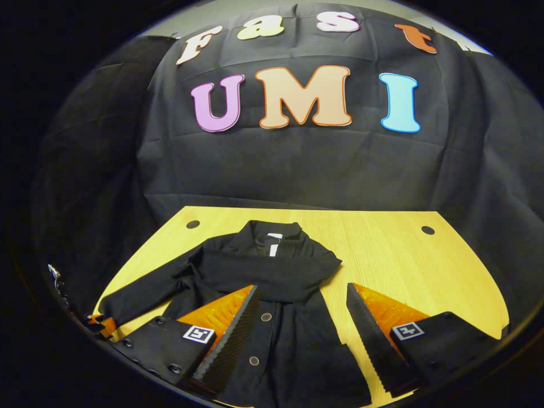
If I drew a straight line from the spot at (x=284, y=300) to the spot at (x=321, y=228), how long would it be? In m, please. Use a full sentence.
Between the spot at (x=284, y=300) and the spot at (x=321, y=228), the distance is 0.315 meters.
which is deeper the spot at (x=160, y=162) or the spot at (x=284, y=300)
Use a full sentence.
Of the spot at (x=160, y=162) and the spot at (x=284, y=300), the one with the larger depth is the spot at (x=160, y=162).
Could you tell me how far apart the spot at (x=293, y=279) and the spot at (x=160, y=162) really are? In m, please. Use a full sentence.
As the crow flies, the spot at (x=293, y=279) to the spot at (x=160, y=162) is 1.009 meters.
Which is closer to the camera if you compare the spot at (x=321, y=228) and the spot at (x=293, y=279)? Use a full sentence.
Between the spot at (x=321, y=228) and the spot at (x=293, y=279), the one more in the foreground is the spot at (x=293, y=279).
